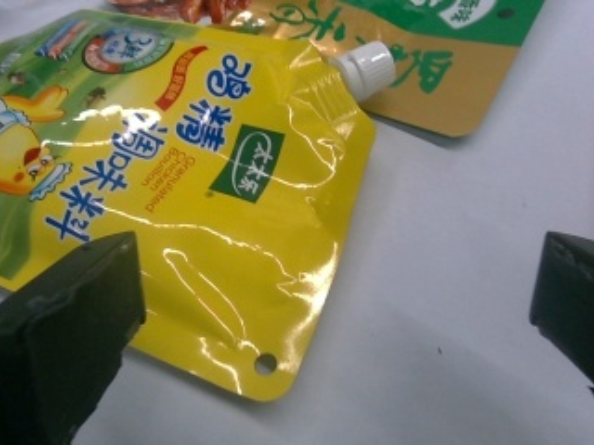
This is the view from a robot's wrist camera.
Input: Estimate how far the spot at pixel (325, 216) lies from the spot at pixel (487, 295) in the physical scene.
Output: Somewhere around 6.2 centimeters.
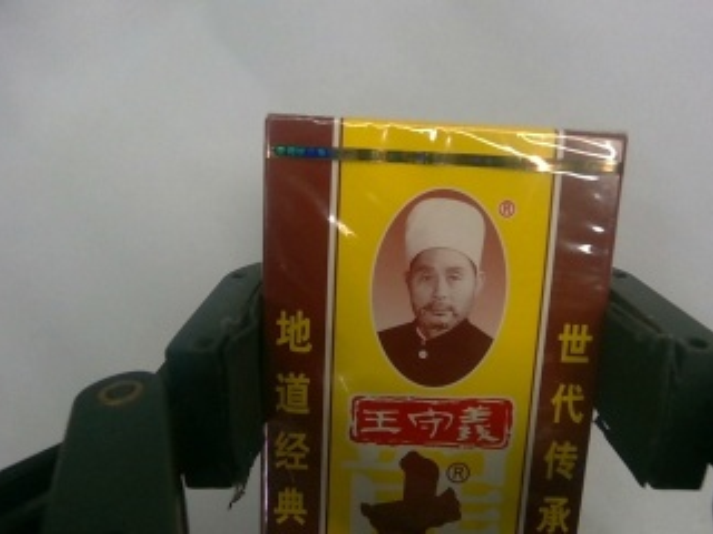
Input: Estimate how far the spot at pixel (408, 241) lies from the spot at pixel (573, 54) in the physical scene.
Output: Somewhere around 12.3 centimeters.
